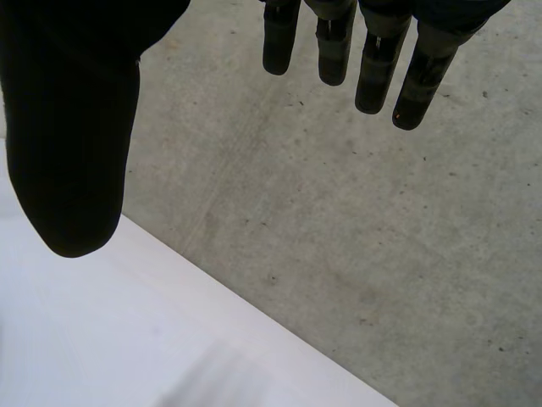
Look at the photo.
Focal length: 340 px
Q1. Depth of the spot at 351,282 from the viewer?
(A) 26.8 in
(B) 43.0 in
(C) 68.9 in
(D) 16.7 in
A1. A

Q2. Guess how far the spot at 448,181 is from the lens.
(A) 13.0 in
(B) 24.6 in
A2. B

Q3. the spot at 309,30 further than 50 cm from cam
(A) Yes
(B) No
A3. A

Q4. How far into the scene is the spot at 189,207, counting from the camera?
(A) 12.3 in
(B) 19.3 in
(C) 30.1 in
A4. C

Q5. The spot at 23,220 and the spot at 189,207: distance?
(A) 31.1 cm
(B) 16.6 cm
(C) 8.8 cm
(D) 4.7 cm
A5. A

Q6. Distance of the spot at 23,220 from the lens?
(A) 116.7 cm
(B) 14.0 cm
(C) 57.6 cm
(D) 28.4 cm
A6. C

